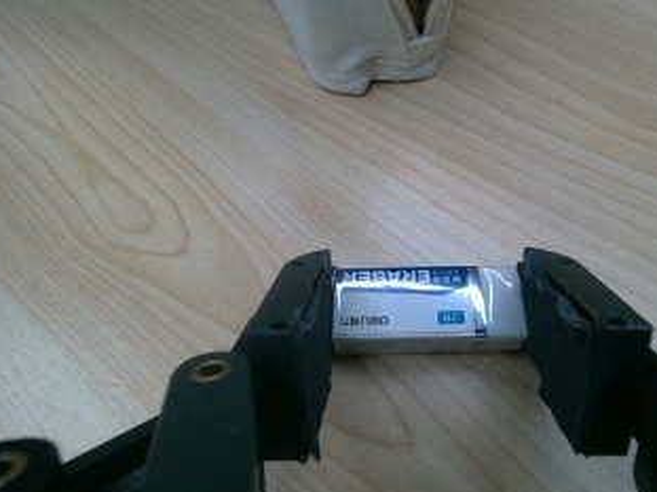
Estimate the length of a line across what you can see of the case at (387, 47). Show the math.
Physical size ≈ 4.8 cm
Edges: (296, 47), (442, 47)
Size in pixels = 442 − 296 = 146 px
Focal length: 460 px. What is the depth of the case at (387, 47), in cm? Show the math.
Distance = focal length × physical size / size in pixels = 460 × 4.8 / 146 = 15.1 cm
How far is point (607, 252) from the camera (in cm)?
12.3
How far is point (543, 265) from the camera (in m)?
0.09
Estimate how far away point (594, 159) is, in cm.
14.0
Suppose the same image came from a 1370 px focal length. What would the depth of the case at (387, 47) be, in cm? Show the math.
Distance = focal length × physical size / size in pixels = 1370 × 4.8 / 146 = 45.0 cm
